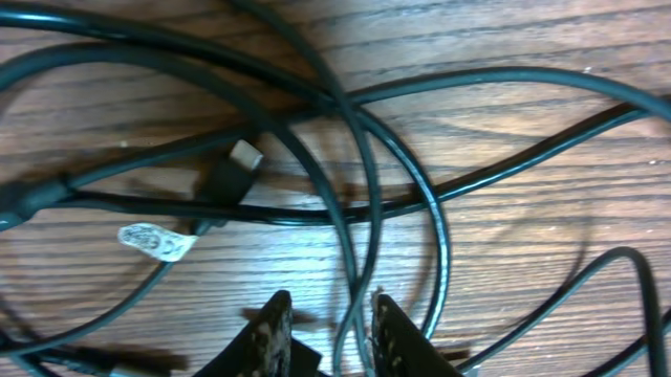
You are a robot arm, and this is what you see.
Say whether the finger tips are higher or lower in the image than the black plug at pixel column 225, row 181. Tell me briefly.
The finger tips are lower in the image.
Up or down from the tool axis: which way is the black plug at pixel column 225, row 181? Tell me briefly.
The gripper should go up.
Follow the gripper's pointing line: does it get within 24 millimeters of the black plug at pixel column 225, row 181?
no
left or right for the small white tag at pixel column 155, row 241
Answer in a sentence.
To reach the small white tag at pixel column 155, row 241, the hand has to go left.
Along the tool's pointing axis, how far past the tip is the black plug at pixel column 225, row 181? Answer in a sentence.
Along the gripper's pointing direction, the black plug at pixel column 225, row 181 lies ahead of the fingertips by 0.7 inches.
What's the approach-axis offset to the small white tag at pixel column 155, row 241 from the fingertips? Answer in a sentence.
The along-axis distance from the fingertips to the small white tag at pixel column 155, row 241 works out to 0.4 inches.
